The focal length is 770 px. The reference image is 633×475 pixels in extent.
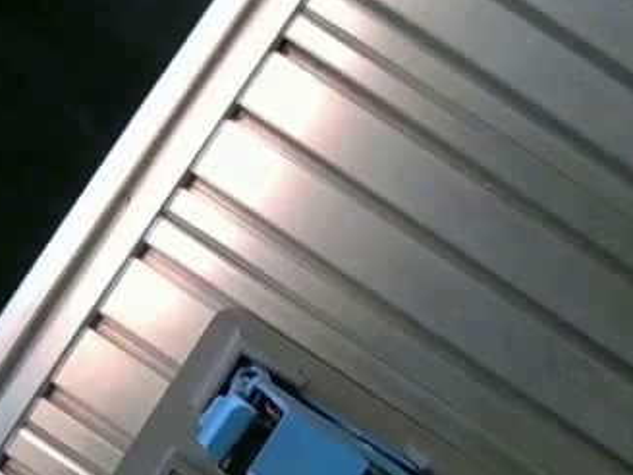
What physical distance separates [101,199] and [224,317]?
82 mm

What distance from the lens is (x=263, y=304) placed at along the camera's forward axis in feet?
1.179

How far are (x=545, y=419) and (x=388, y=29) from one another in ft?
0.656

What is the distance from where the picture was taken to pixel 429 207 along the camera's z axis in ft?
1.213

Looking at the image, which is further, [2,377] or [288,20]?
[288,20]

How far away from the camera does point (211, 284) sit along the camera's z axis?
1.176 ft

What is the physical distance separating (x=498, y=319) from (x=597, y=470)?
84mm

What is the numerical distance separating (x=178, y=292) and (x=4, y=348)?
0.086 metres

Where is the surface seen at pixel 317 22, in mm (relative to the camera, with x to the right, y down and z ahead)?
(0, -104, 375)

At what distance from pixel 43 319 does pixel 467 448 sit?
0.210m

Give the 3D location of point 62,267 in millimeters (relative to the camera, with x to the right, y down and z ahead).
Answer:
(-120, 14, 353)

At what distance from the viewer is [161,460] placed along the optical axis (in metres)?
0.339

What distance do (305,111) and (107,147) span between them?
842 mm

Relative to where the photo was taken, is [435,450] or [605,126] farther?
[605,126]

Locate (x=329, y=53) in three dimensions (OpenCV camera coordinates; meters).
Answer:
(0.005, -0.088, 0.373)

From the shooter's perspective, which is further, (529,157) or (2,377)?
(529,157)

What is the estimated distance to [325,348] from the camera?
0.359 m

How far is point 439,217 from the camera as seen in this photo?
370 millimetres

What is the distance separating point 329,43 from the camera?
0.374 metres

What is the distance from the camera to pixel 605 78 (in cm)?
38.2

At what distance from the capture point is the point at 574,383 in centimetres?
36.8
